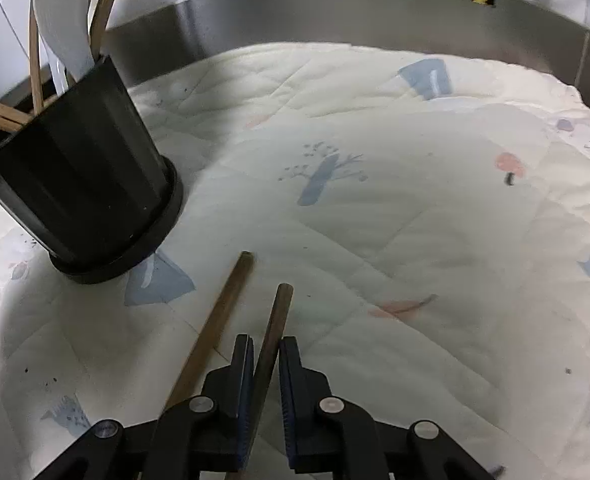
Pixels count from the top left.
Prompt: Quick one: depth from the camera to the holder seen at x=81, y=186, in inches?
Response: From the lens, the holder seen at x=81, y=186 is about 4.9 in away.

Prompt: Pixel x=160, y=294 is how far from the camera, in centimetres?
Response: Pixel x=160, y=294 appears at a camera distance of 15.6 cm.

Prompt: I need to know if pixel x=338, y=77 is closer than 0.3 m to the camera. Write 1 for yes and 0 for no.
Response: 1

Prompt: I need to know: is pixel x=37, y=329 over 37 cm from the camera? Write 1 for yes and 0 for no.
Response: 0

